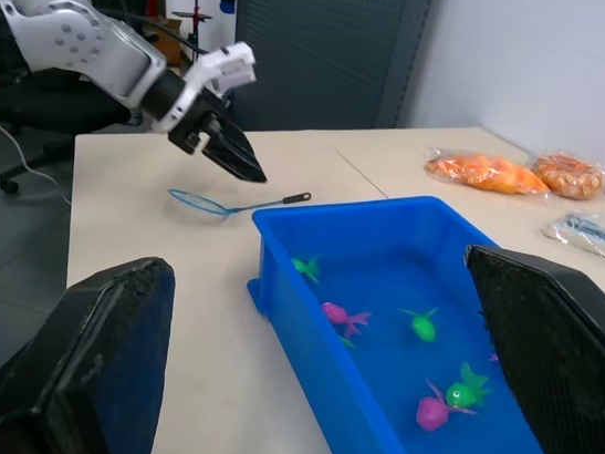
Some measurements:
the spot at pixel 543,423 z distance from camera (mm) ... 73
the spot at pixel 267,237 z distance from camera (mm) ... 323
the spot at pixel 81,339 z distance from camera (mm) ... 60
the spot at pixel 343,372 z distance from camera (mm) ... 232
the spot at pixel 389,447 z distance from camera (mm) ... 197
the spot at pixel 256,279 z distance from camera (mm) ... 380
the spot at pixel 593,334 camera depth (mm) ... 62
